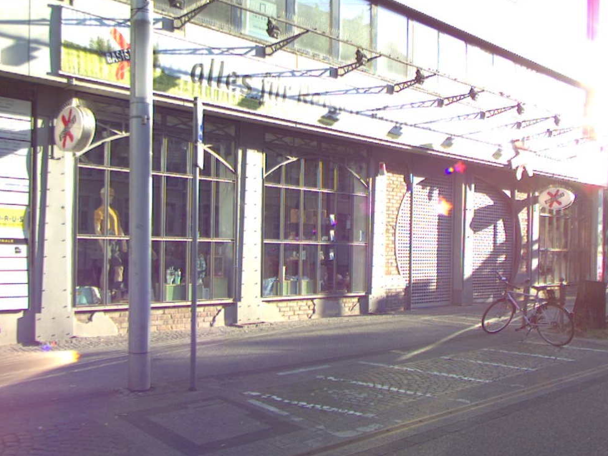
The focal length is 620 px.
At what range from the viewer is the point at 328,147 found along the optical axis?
584 inches

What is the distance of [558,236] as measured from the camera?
20.4 m

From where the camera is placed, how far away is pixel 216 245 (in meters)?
11.4

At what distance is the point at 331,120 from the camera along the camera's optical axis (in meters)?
12.2

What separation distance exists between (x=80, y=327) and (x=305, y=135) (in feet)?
20.6

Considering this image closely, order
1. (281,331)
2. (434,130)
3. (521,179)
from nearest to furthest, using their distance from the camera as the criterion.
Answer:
1. (281,331)
2. (434,130)
3. (521,179)

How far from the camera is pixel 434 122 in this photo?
14.6 m

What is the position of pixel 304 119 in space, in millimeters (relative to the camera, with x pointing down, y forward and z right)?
(-1953, 11722, -15)

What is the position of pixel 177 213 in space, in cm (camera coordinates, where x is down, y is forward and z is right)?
(-46, 1941, -405)

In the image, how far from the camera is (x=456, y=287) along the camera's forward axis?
54.7 ft

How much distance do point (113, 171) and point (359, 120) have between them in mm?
8917

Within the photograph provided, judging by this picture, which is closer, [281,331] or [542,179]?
[281,331]

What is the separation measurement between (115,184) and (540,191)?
41.4ft

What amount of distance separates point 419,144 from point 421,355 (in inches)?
260

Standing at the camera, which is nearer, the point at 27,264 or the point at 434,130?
the point at 27,264

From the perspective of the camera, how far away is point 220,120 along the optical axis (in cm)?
1178

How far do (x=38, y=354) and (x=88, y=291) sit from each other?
5.70 ft

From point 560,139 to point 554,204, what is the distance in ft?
6.11

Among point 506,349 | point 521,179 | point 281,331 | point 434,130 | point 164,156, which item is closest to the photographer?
point 506,349

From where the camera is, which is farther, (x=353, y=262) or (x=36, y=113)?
(x=353, y=262)

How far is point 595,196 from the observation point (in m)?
21.9

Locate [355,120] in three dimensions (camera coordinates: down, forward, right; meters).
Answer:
(-2.09, 12.76, 1.02)

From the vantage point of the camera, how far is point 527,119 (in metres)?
17.7
